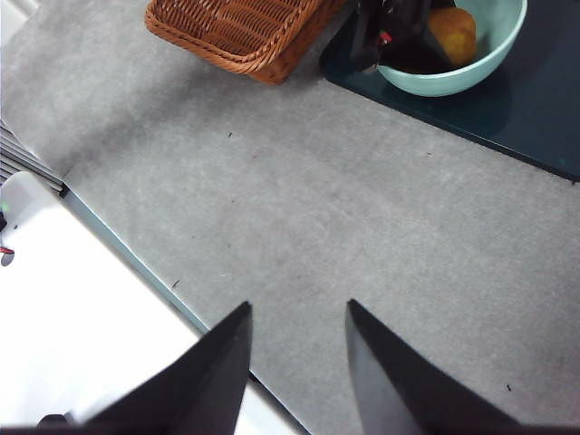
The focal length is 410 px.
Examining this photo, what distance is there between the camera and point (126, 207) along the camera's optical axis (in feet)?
1.422

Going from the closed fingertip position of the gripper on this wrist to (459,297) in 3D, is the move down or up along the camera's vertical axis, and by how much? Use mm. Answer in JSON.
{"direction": "down", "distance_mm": 28}

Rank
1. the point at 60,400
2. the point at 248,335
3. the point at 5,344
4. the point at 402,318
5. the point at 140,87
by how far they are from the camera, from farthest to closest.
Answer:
the point at 140,87 → the point at 5,344 → the point at 60,400 → the point at 402,318 → the point at 248,335

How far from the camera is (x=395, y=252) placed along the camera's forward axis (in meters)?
0.317

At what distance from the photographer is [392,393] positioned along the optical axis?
79mm

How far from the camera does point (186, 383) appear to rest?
0.078m

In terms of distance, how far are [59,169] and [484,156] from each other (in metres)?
0.466

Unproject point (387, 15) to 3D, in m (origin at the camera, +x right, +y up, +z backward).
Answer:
(0.063, 0.141, -0.288)

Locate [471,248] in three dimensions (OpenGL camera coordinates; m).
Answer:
(0.127, -0.024, -0.299)

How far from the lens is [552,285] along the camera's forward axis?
0.273 meters

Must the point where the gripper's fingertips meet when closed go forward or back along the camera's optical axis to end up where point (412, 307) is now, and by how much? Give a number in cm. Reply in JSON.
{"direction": "forward", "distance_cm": 17.5}

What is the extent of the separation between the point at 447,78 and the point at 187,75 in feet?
1.001

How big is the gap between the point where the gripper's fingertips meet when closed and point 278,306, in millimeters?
215

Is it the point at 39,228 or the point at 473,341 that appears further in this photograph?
the point at 39,228

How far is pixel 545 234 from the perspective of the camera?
0.287m

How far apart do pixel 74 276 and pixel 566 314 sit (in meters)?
0.430

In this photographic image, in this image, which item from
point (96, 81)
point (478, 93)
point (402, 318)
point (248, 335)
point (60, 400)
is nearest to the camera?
point (248, 335)

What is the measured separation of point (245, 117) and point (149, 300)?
20.4cm

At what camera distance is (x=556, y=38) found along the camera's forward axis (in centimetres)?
33.6

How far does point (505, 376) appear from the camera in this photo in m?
0.263

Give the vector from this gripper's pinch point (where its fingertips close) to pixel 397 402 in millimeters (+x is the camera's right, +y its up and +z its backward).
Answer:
(18, -5, 47)

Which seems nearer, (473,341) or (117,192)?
(473,341)

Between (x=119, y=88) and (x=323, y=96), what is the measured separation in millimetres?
278

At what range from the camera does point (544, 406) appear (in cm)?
25.0

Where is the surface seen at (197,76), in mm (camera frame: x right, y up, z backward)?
(-116, 162, -474)

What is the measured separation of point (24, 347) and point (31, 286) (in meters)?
0.064
